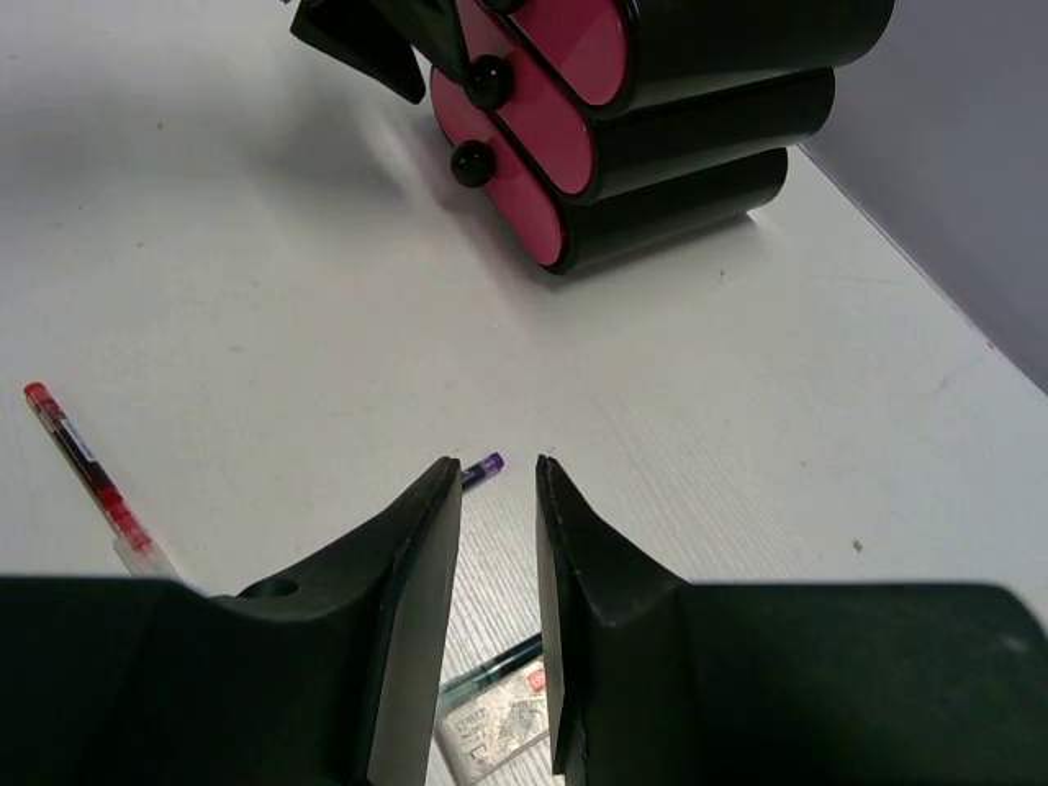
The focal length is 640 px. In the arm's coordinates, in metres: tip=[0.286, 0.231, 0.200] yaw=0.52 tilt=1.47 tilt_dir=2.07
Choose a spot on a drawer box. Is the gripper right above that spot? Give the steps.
Drawer box: at (655, 99)
Where the gripper would land: (436, 649)
Gap right in the picture ~ 0.079 m
Gap up in the picture ~ 0.237 m
Picture right, in the arm's axes = (cos(yaw), sin(yaw)) = (cos(0.52), sin(0.52)) = (0.868, 0.497)
Picture up, in the arm's axes = (-sin(yaw), cos(yaw)) = (-0.497, 0.868)
Move = gap right * picture right + gap up * picture up = 0.079 * (0.868, 0.497) + 0.237 * (-0.497, 0.868) = (-0.049, 0.245) m
Goal = tip + move = (0.286, 0.231) + (-0.049, 0.245) = (0.237, 0.476) m
Distance to move = sqrt((-0.049)**2 + 0.245**2) = 0.250 m
Lined up (within 0.02 m)? 0.250 >= 0.02, so no
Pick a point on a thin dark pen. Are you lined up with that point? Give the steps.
Thin dark pen: at (492, 668)
Where the gripper would land: (436, 649)
Gap right in the picture ~ 0.026 m
Gap up in the picture ~ -0.008 m
Picture right, in the arm's axes = (cos(yaw), sin(yaw)) = (cos(0.52), sin(0.52)) = (0.868, 0.497)
Picture up, in the arm's axes = (-sin(yaw), cos(yaw)) = (-0.497, 0.868)
Move = gap right * picture right + gap up * picture up = 0.026 * (0.868, 0.497) + (-0.008) * (-0.497, 0.868) = (0.027, 0.006) m
Goal = tip + move = (0.286, 0.231) + (0.027, 0.006) = (0.313, 0.237) m
Distance to move = sqrt(0.027**2 + 0.006**2) = 0.028 m
Lined up (within 0.02 m)? 0.028 >= 0.02, so no
